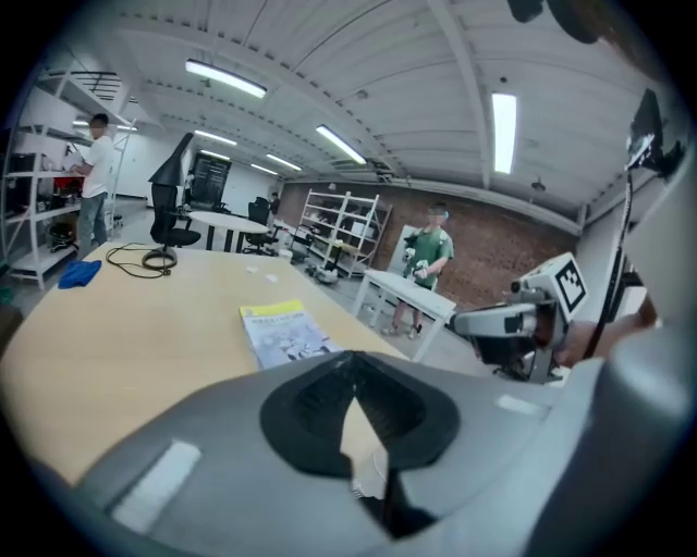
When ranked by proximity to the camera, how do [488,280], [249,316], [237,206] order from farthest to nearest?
[237,206] > [488,280] > [249,316]

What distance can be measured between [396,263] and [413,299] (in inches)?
69.48

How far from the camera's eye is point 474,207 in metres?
2.399

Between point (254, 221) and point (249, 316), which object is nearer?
point (249, 316)

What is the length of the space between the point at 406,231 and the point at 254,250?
275.1 cm

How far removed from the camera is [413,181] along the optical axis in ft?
9.181

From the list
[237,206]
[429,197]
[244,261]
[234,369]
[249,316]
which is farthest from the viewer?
[237,206]

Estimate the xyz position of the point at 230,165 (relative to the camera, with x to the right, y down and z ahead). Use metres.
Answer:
(-4.187, -3.757, 4.453)

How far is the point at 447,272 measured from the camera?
2.718 metres

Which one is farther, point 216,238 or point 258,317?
point 216,238

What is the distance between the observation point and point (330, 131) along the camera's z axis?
2032 mm

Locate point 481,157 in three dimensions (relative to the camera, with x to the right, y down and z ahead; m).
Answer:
(1.661, -1.445, 1.472)

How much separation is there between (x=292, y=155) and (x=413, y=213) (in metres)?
3.863

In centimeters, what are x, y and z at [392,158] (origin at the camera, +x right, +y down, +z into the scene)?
(84.4, -222.7, 278.3)

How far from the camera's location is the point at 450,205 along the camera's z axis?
269.3 cm

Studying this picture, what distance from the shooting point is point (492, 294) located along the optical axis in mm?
2164

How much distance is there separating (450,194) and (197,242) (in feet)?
15.510

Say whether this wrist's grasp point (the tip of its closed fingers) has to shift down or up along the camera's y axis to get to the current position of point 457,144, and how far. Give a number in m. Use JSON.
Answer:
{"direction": "up", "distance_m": 1.807}

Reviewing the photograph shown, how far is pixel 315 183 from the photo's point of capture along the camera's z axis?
5.057m

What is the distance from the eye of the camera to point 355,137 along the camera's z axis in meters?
2.510

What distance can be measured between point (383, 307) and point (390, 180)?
104.27 inches

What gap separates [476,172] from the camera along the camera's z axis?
202.0 centimetres

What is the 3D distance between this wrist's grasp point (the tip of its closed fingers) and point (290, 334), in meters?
0.318

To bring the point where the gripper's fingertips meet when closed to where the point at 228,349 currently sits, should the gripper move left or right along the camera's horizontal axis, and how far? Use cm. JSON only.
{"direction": "left", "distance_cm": 25.0}

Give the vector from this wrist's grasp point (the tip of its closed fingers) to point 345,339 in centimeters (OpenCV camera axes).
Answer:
(-1.8, 13.8, 33.4)

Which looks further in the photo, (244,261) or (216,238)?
(216,238)

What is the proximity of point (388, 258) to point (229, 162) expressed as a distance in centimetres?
637.7
